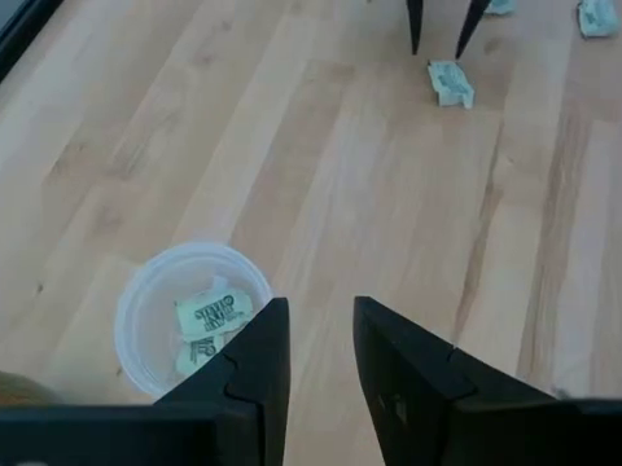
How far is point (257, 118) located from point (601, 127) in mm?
305

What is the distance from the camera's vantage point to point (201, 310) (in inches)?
12.40

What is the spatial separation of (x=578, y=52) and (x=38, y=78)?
1.772 ft

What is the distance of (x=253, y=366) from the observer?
2.68 inches

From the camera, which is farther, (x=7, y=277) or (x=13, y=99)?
(x=13, y=99)

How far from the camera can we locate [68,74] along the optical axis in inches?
16.48

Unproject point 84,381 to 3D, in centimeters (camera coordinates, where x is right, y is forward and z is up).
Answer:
(-17.0, 30.1, -11.2)

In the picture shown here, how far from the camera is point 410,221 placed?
1.152 ft

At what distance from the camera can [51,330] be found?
31.6 centimetres

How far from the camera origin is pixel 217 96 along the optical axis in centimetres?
40.5

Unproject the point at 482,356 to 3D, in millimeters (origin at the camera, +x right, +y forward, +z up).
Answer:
(123, 309, -89)

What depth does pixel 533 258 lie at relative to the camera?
338mm

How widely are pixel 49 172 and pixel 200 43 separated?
20.0 centimetres

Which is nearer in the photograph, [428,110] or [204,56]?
[428,110]

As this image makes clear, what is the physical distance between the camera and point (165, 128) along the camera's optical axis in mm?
391

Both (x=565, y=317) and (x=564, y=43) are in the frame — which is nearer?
(x=565, y=317)

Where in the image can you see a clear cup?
[192,325]

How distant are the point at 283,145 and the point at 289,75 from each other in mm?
82
